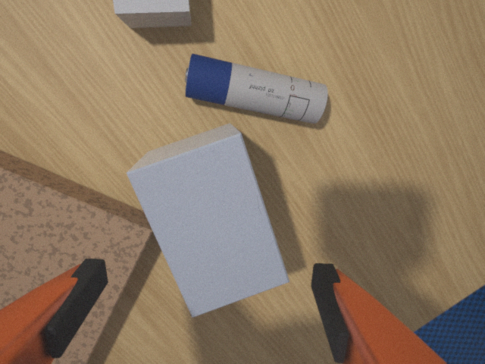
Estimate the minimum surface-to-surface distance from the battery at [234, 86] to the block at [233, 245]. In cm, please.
0.9
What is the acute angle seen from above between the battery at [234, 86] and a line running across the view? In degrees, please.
12
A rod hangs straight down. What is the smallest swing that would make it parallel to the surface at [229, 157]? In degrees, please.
90
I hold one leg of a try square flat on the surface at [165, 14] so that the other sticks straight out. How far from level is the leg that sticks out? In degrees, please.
2
